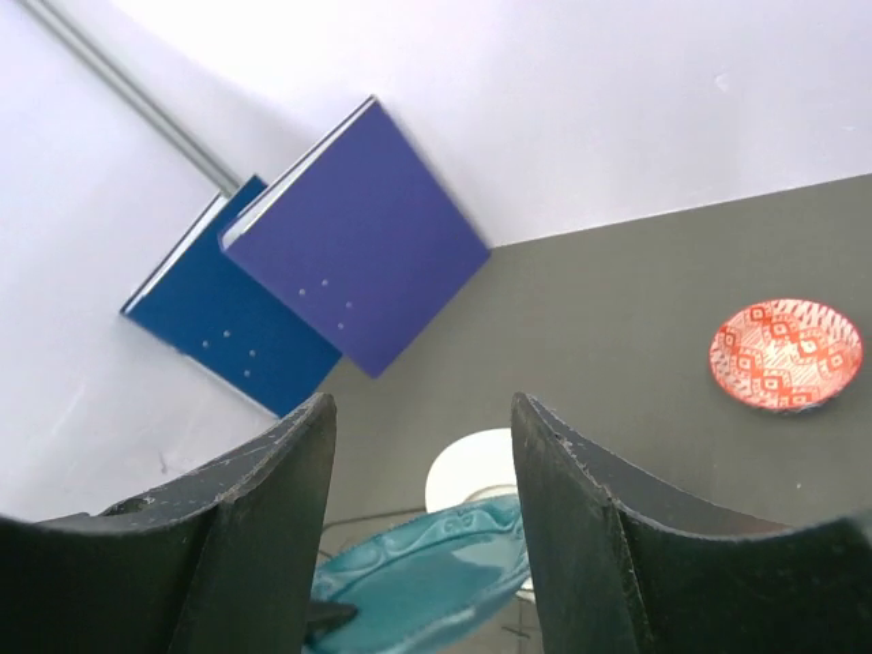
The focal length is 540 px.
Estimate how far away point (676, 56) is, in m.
0.559
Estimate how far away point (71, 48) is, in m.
0.782
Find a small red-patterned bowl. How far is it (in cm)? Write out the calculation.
Location: (785, 354)
Edge pixels: (786, 299), (786, 410)
Size in pixels = 410 − 299 = 111 px
Physical size ≈ 10.7 cm
Depth = focal length × physical size / size in pixels = 540 × 10.7 / 111 = 52.1 cm
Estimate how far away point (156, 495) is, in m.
0.080
